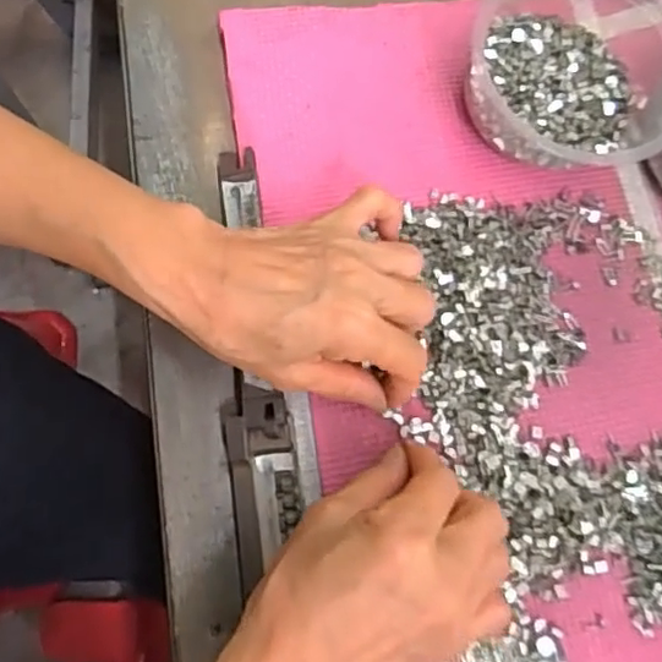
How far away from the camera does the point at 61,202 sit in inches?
11.60

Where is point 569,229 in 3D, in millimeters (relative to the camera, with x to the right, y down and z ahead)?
(131, -62, 417)

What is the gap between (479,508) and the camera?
33.0 centimetres

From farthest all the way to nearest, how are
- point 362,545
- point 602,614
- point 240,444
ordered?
point 602,614, point 240,444, point 362,545

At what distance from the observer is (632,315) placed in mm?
420

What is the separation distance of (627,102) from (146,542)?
465mm

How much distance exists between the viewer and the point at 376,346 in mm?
314

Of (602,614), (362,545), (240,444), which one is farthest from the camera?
(602,614)

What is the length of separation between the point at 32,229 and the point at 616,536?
0.322 metres

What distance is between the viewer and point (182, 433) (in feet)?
1.185

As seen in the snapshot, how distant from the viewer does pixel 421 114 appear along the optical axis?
1.335 ft

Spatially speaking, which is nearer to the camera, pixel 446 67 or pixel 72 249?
pixel 72 249

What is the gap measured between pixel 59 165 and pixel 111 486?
11.27 inches

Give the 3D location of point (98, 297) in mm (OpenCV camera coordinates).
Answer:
(-360, -53, 1022)

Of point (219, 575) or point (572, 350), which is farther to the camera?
point (572, 350)

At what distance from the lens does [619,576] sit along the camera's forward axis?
0.398 m

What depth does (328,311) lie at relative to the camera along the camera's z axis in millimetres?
301

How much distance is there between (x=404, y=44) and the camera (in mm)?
406

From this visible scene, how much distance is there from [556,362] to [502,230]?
0.075 meters

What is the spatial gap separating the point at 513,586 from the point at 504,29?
0.952 feet

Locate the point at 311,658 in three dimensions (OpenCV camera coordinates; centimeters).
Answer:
(-1.2, 12.0, 29.2)

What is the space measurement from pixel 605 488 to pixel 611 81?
219 millimetres
